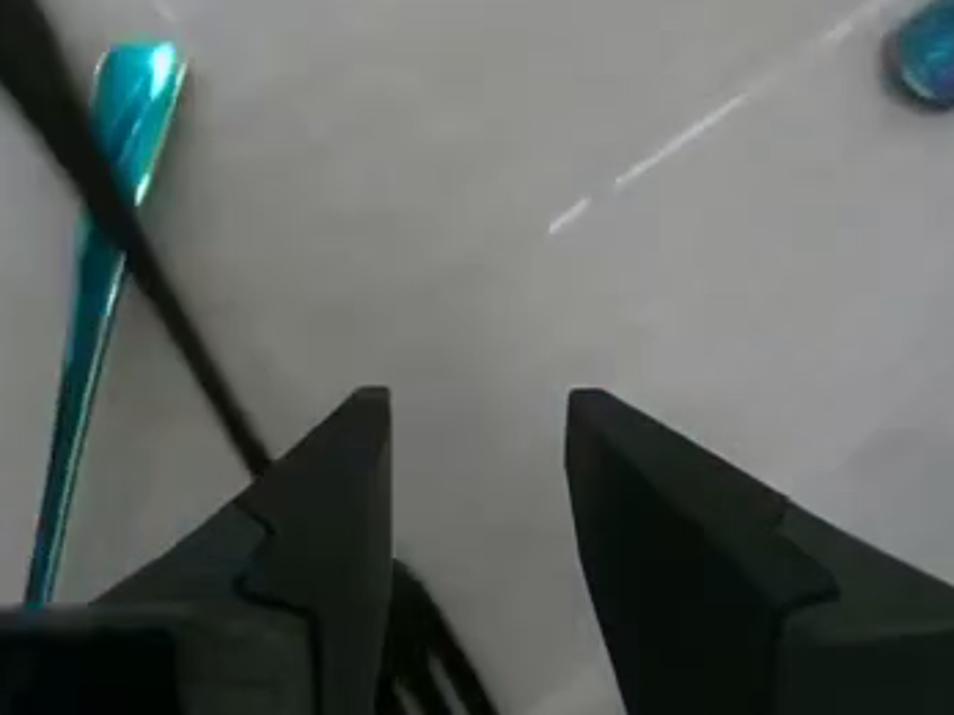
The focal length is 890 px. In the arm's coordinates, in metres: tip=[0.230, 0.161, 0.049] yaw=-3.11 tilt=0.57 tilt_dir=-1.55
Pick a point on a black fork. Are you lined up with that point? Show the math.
Black fork: at (81, 180)
Going straight down, the gripper lands at: (457, 443)
Gap right in the picture ~ -0.073 m
Gap up in the picture ~ 0.050 m
Picture right, in the arm's axes = (cos(yaw), sin(yaw)) = (cos(-3.11), sin(-3.11)) = (-1.000, -0.032)
Picture up, in the arm's axes = (-sin(yaw), cos(yaw)) = (0.032, -1.000)
Move = gap right * picture right + gap up * picture up = -0.073 * (-1.000, -0.032) + 0.050 * (0.032, -1.000) = (0.075, -0.048) m
Target = tip + move = (0.230, 0.161) + (0.075, -0.048) = (0.305, 0.113) m
Distance to move = sqrt(0.075**2 + (-0.048)**2) = 0.089 m
Lined up (within 0.02 m)? 0.089 >= 0.02, so no
